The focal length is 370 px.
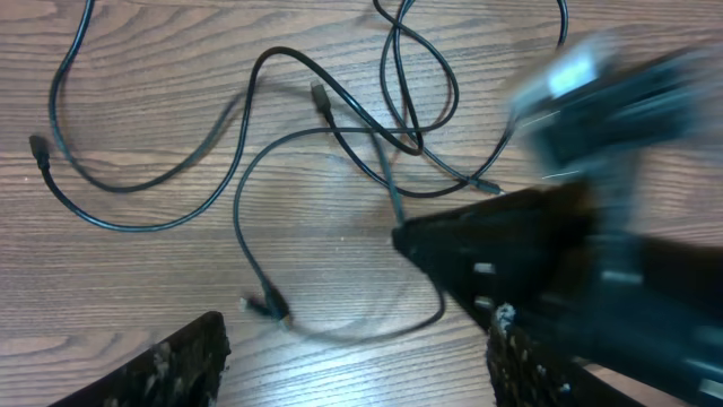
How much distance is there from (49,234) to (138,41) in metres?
0.184

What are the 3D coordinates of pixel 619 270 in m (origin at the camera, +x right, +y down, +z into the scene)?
(0.090, 0.023, 0.127)

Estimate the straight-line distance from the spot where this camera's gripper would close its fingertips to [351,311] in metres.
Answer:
0.264

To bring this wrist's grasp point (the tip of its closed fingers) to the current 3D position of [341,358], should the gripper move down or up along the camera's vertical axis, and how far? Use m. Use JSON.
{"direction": "down", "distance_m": 0.115}

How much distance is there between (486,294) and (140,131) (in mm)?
309

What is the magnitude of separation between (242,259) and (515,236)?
25.5 centimetres

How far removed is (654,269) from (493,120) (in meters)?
0.249

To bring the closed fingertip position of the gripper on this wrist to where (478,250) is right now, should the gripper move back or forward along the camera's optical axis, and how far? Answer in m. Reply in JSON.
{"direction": "forward", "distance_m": 0.070}

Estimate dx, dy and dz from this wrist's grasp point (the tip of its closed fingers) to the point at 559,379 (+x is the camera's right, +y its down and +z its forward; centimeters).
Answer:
(3.6, -0.3, -3.1)

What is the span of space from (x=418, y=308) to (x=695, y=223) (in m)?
0.308

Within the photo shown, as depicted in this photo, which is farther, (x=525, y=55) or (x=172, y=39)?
(x=525, y=55)

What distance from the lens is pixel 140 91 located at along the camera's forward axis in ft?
1.034

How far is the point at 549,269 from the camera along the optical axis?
147 mm

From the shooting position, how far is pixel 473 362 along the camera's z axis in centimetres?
36.8

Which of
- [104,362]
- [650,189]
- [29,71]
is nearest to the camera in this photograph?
[29,71]

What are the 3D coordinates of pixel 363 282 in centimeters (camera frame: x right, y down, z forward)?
(0.0, 7.4, 34.9)

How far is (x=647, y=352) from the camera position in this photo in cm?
12.2

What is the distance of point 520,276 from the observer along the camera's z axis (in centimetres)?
15.3

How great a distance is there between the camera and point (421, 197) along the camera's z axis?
348 millimetres

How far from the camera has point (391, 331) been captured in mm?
356

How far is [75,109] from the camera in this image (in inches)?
12.23

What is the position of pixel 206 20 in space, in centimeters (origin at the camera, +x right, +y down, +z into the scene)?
(-13.6, -15.9, 31.7)

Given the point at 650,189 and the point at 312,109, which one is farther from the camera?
the point at 650,189

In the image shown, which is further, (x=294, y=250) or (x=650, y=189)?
(x=650, y=189)

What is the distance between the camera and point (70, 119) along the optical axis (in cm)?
31.1

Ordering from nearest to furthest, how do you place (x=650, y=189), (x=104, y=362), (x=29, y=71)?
(x=29, y=71)
(x=104, y=362)
(x=650, y=189)

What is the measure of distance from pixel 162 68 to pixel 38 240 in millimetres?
183
